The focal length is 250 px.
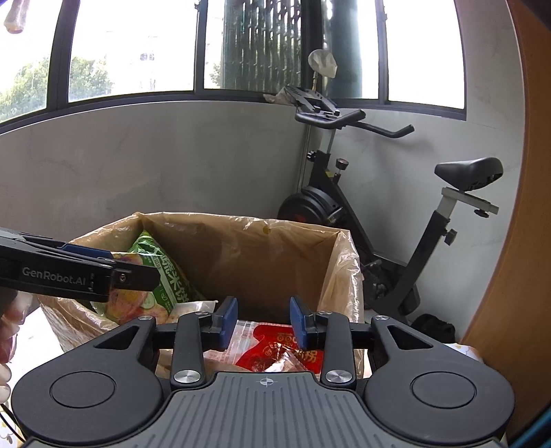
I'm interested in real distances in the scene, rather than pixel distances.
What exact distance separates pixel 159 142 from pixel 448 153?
49.54 inches

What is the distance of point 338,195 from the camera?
1078 millimetres

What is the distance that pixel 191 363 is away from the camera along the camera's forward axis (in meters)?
0.062

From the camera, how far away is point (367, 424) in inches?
1.56

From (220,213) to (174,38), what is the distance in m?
1.029

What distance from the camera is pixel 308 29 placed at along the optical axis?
133.3 centimetres

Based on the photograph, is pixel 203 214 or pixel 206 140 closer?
pixel 203 214

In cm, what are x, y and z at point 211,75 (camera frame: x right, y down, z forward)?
(-29.8, -93.0, 122.3)

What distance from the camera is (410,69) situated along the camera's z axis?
3.148ft

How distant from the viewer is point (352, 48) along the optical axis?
1210mm

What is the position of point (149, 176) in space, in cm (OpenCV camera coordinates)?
(-52.3, -28.9, 107.5)

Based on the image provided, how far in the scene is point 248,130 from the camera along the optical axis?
1271mm

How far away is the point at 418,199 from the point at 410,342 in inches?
45.14

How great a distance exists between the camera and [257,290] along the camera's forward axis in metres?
0.328

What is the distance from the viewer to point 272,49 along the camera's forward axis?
1.393m

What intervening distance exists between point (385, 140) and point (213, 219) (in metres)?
1.088

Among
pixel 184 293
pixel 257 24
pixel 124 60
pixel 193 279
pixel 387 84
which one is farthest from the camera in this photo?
pixel 257 24

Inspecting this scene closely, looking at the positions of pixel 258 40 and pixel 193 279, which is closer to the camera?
pixel 193 279

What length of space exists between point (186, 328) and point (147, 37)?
148.3 cm

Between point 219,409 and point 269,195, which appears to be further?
point 269,195

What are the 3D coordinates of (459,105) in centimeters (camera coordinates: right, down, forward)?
(91.0, -62.2, 81.3)

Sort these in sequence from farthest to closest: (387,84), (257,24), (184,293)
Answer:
1. (257,24)
2. (387,84)
3. (184,293)

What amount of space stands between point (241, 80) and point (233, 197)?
74.2 centimetres
